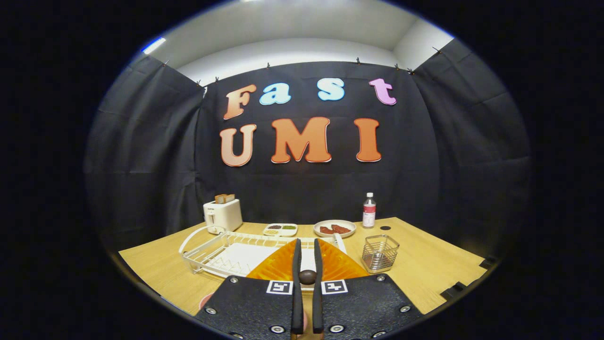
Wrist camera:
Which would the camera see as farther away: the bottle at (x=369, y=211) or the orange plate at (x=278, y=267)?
bottle

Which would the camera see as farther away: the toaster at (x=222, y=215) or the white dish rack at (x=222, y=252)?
toaster

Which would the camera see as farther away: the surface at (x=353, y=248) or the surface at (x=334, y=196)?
surface at (x=334, y=196)

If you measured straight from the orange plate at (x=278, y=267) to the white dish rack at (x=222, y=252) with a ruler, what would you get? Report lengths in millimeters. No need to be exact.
450

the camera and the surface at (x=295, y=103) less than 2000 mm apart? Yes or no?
Yes.

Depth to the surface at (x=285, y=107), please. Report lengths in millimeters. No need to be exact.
849

